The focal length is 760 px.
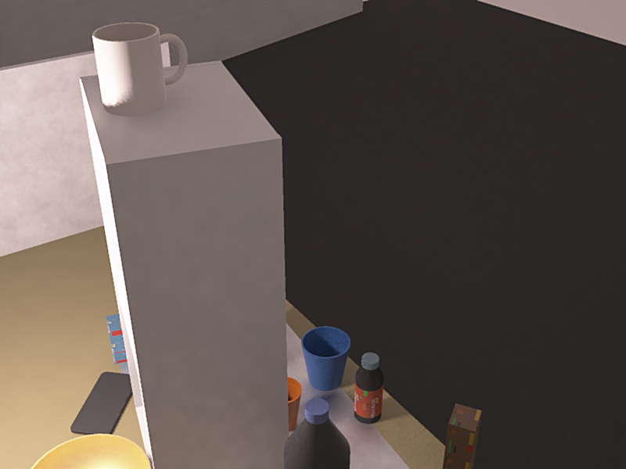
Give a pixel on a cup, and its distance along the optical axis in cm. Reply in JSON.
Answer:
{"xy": [325, 346], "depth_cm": 145.5}

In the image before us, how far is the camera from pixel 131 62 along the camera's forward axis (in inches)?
35.51

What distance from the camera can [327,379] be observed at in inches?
55.18

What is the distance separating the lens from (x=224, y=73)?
1.07 metres

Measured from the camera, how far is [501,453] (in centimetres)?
226.7

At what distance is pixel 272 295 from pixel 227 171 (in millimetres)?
196

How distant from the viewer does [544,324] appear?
2.79 m

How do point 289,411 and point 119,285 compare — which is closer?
point 119,285

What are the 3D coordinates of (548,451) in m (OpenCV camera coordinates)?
(0.705, 0.651, 2.275)

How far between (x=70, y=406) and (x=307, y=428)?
0.62 metres

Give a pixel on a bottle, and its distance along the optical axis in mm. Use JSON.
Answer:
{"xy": [368, 390], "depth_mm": 1310}

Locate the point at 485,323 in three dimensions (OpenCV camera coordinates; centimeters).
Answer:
(63.6, 32.8, 279.9)

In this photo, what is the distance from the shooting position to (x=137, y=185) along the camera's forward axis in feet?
2.78

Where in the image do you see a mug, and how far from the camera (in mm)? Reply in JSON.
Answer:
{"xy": [134, 67], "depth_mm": 906}

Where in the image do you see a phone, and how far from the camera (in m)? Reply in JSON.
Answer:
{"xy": [103, 405], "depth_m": 1.381}

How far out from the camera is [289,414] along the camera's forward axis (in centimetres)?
130.8

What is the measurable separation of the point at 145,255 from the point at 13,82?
95.2 centimetres

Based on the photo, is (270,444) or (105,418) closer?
(270,444)

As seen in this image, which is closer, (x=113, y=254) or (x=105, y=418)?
(x=113, y=254)

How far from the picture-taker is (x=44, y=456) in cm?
120.7

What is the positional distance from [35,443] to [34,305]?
0.42m
